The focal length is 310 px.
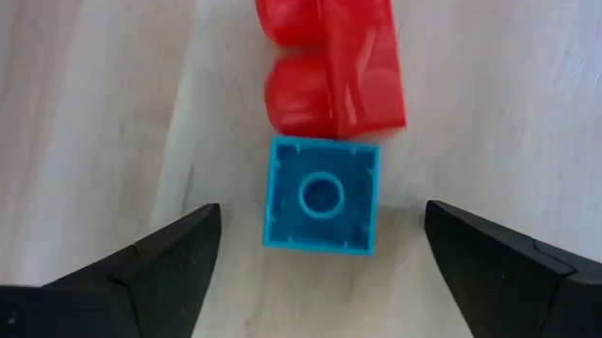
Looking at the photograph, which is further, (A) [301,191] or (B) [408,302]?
(B) [408,302]

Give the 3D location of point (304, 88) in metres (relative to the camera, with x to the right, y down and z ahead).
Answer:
(0.001, -0.023, 0.090)

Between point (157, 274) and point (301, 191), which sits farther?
point (301, 191)

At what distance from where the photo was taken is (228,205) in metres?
0.115

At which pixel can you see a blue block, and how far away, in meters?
(322, 195), 0.095 meters

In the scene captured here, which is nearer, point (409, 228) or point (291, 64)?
point (291, 64)

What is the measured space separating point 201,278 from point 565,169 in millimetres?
132

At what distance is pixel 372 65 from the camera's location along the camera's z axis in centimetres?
8.6

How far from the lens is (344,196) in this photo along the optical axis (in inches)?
3.68

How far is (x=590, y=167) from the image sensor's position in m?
0.114

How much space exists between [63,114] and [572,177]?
0.191 meters

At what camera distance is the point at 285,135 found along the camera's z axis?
96 mm

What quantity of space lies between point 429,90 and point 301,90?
5.5cm

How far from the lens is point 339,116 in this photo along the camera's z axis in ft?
0.283

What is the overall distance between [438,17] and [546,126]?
5.7 cm

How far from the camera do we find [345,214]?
0.093m

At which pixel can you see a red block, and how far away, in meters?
[330,61], 0.087 meters

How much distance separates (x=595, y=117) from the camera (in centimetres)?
11.5

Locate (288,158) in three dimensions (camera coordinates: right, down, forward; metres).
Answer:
(-0.004, -0.003, 0.093)
